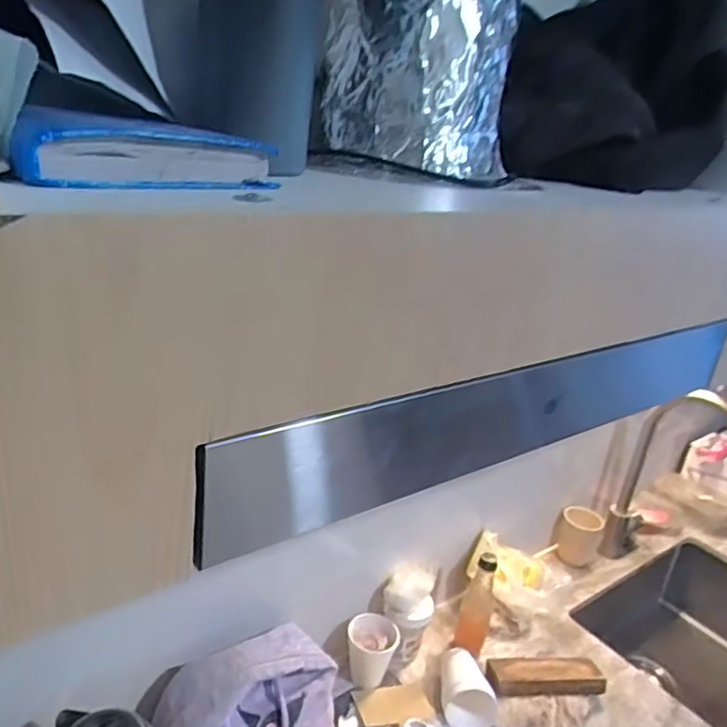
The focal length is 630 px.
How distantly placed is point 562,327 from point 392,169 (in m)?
0.178

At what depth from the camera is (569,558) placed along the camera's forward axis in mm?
1307

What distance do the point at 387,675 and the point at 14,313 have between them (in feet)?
3.005

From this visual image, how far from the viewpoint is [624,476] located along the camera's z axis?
138.0 cm

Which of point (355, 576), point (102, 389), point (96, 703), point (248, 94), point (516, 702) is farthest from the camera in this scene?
point (355, 576)

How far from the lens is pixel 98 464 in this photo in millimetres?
279

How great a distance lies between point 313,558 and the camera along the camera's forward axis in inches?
42.99

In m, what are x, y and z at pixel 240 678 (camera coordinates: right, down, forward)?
(-0.147, 0.376, 0.750)

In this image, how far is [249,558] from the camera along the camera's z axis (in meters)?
1.040

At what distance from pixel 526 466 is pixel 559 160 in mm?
854

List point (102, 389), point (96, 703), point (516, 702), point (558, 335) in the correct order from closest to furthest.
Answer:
point (102, 389)
point (558, 335)
point (96, 703)
point (516, 702)

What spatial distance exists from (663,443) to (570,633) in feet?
2.062

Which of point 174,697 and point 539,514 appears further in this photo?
point 539,514

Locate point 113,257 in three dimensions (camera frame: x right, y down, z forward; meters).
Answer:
(-0.099, -0.042, 0.246)

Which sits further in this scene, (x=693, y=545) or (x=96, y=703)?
(x=693, y=545)

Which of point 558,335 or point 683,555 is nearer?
point 558,335

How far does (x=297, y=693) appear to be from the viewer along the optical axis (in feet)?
2.685

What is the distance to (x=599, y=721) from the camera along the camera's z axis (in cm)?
94.8

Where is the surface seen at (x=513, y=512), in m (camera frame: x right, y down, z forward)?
(0.318, 0.315, 1.351)

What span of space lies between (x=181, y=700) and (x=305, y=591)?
35.5 cm

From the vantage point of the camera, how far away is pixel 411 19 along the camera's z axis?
1.523 ft

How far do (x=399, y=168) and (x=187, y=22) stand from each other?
0.595 ft

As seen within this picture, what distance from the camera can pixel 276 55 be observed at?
16.09 inches
